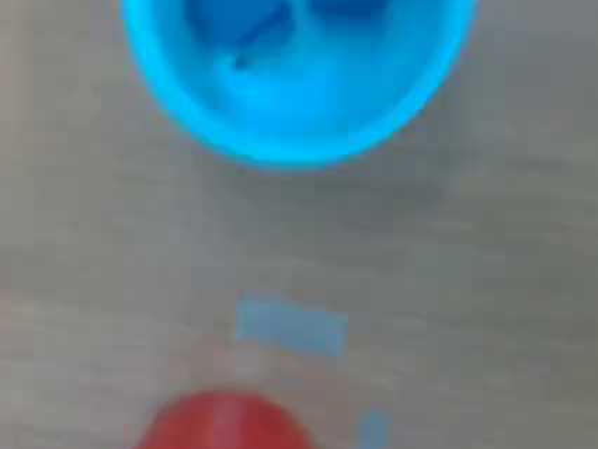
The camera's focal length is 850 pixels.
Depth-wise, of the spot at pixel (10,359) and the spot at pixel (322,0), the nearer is the spot at pixel (322,0).
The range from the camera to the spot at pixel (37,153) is 339 millimeters.
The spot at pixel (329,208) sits 333 millimeters from the camera.
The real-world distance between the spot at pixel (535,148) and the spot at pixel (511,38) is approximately 41 millimeters.
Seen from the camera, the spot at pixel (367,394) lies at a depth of 350 millimeters.
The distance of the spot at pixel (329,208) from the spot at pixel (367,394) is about 79 millimeters.
